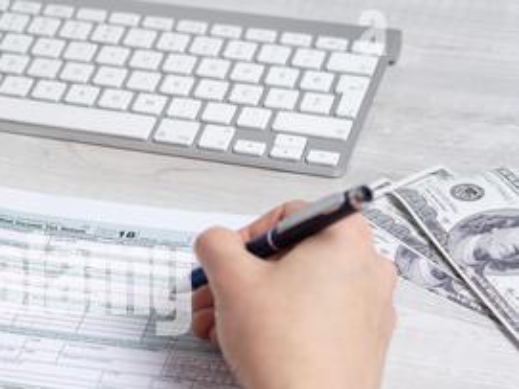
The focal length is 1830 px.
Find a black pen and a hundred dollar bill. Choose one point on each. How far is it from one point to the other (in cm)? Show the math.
Black pen: at (299, 227), depth: about 82.5 cm
Hundred dollar bill: at (408, 253), depth: about 90.8 cm
Offset across the image: about 6.5 cm
Depth offset = 90.8 - 82.5 = 8.3 cm
Straight-line distance = sqrt(offset across the image^2 + depth offset^2) = sqrt(6.5^2 + 8.3^2) = 10.5 cm
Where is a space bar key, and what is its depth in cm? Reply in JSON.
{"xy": [71, 117], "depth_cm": 99.7}
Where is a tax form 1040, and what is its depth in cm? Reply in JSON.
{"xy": [41, 303], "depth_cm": 88.8}
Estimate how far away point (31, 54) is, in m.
1.03
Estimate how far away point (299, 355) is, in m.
0.79
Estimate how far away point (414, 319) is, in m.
0.88
